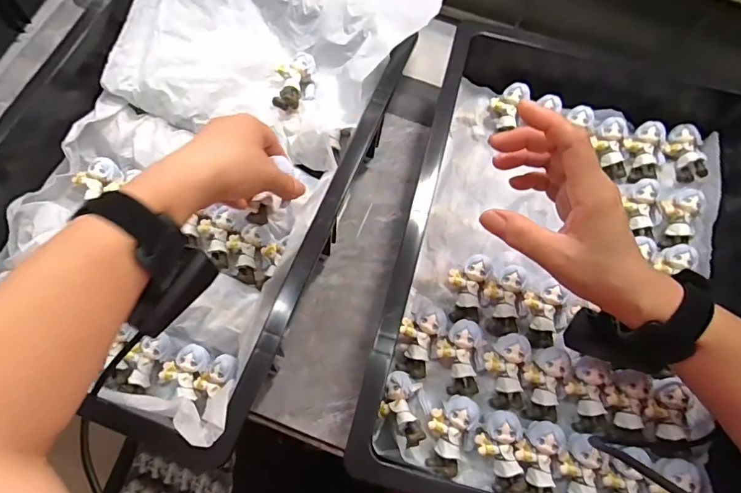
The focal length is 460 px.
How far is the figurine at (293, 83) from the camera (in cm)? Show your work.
Edges: (297, 54), (292, 113)
True size: about 6.1 cm
Size in pixels = sqrt((297 - 292)^2 + (113 - 54)^2) = 59 px
Depth = focal length * true size / size in pixels = 460 * 6.1 / 59 = 47.6 cm
